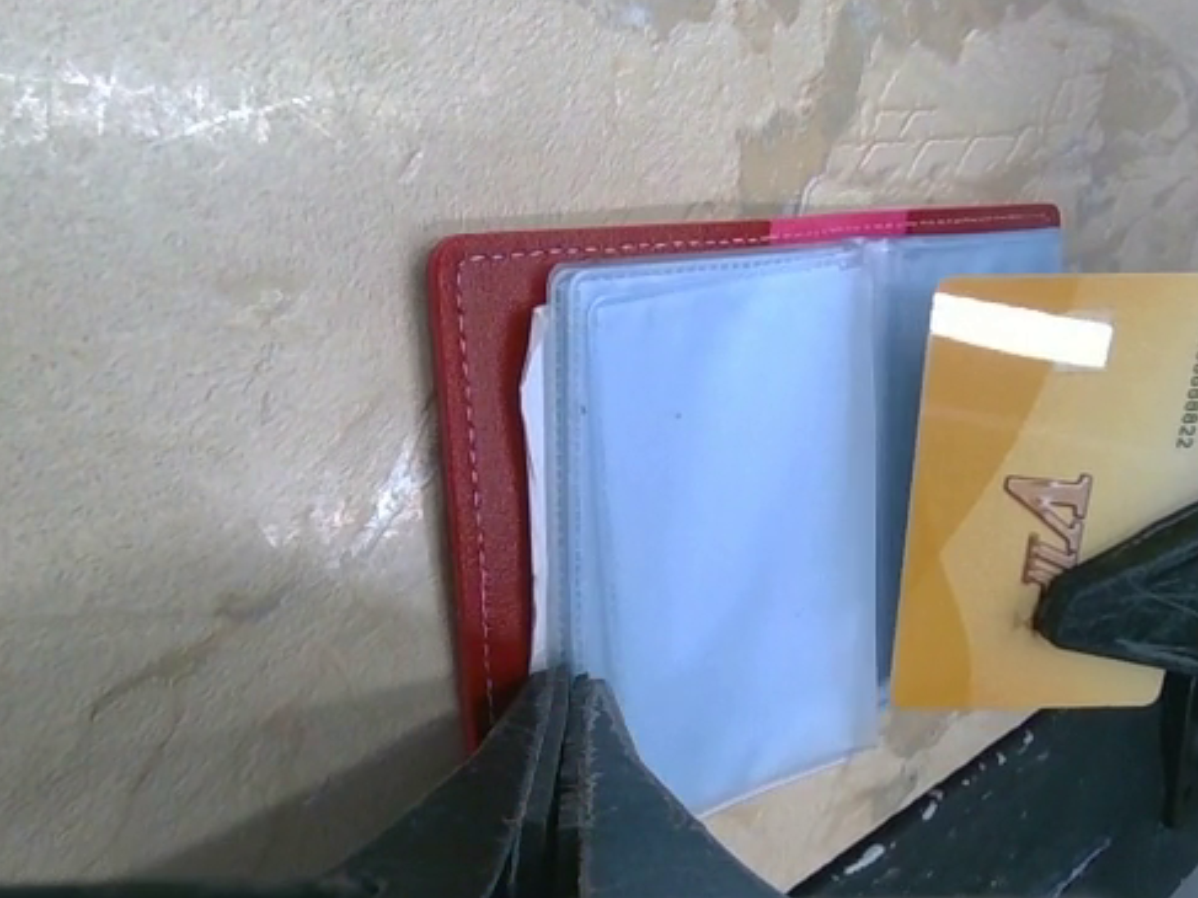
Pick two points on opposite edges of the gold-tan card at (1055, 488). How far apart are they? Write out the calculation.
Physical size ≈ 4.9 cm
Edges: (916, 472), (1187, 503)
Apparent size = √((1187 - 916)² + (503 - 472)²) = 273 px
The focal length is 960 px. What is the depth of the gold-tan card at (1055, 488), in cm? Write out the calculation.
Distance from the camera = focal length · physical size / apparent size = 960 · 4.9 / 273 = 17.2 cm
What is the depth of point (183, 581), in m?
0.11
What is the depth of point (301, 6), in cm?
10.7
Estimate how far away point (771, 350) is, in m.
0.15
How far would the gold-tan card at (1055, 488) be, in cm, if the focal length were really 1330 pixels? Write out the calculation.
Distance from the camera = focal length · physical size / apparent size = 1330 · 4.9 / 273 = 23.9 cm
